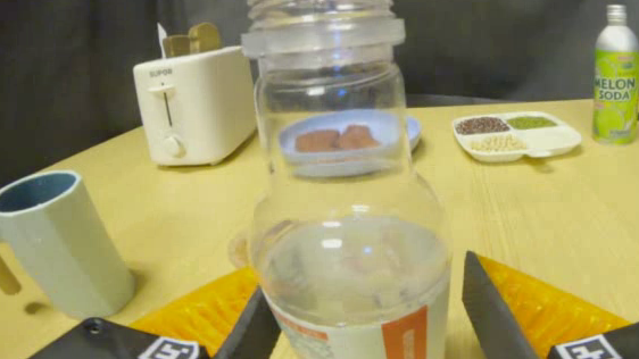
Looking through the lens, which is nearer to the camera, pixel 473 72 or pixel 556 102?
pixel 556 102

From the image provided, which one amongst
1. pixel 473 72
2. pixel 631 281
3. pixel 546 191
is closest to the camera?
pixel 631 281

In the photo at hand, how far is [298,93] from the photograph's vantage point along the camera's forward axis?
0.265ft

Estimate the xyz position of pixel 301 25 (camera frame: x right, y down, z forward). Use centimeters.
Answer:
(-0.5, -3.8, 7.5)

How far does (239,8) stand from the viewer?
0.889 m

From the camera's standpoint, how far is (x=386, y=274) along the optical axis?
9.1 cm

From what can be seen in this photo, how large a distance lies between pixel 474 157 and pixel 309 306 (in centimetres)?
34.5

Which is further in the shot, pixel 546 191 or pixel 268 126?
pixel 546 191

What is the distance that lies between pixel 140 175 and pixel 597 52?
63.6 centimetres

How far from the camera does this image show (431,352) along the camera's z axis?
0.113 m

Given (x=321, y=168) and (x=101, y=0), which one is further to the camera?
(x=101, y=0)

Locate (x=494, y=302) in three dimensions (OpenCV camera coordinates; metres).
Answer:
(0.052, 0.048, 0.105)

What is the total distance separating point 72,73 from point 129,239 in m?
0.663

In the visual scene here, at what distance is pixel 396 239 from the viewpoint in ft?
0.302

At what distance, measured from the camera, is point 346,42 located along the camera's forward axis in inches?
2.97

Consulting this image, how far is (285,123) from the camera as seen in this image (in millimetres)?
86

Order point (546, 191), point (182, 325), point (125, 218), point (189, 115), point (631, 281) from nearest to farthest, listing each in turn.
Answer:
point (182, 325)
point (631, 281)
point (546, 191)
point (125, 218)
point (189, 115)

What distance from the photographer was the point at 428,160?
1.352 feet

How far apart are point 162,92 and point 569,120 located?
22.83 inches

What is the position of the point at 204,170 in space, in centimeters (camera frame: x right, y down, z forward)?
(-15.6, -0.8, 49.0)

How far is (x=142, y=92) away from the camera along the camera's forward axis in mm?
481

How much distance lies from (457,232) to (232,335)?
0.742 ft

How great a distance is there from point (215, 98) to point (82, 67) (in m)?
0.553
